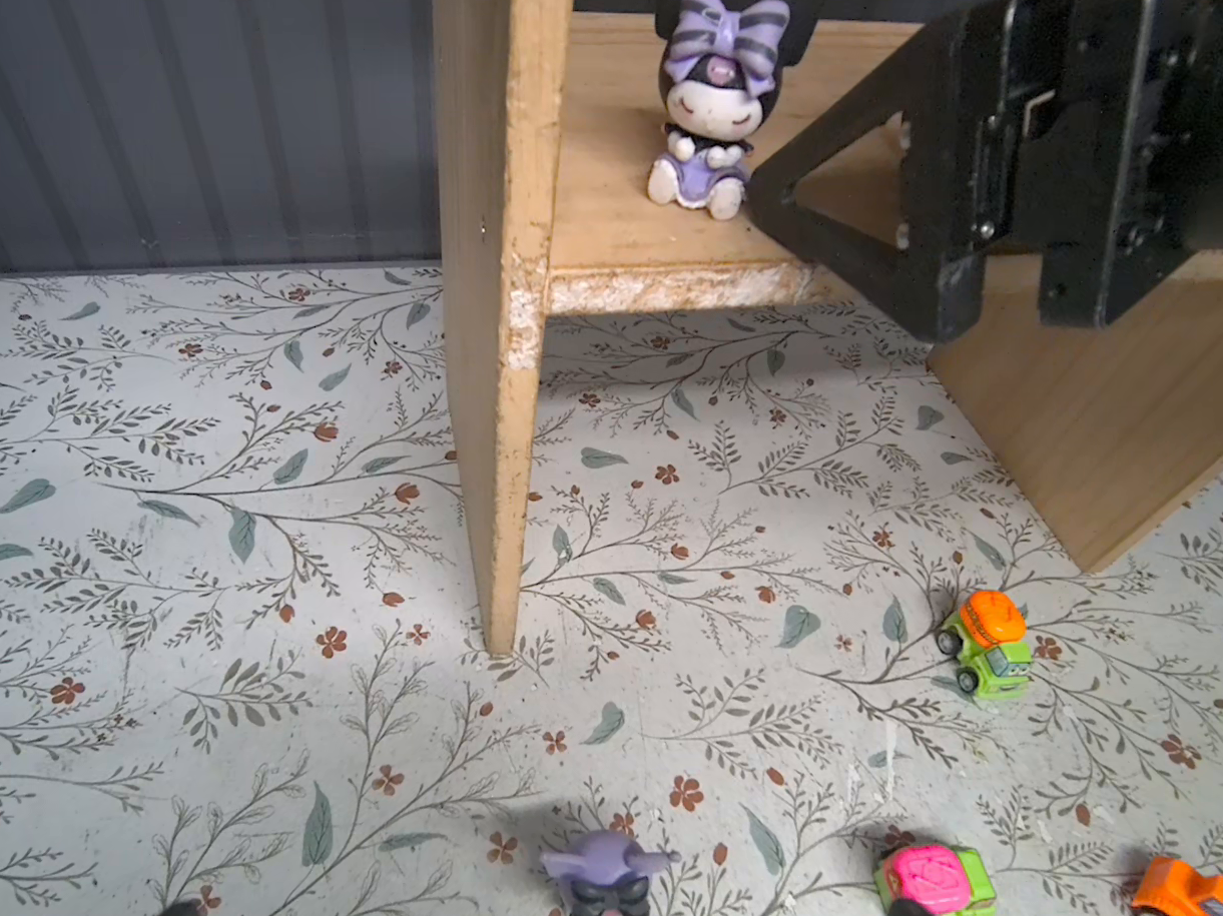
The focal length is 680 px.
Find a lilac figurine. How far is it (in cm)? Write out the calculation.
Position in the image: (723, 46)
Edges: (660, 92), (769, 113)
Span in pixels = sqrt((769 - 660)**2 + (113 - 92)**2) = 111 px
True span ~ 3.3 cm
Depth = focal length * true span / span in pixels = 680 * 3.3 / 111 = 20.2 cm
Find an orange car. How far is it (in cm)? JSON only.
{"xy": [1191, 906], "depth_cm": 29.8}
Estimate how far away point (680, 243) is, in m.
0.209
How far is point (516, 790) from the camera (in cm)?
32.6
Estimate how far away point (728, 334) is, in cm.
54.4
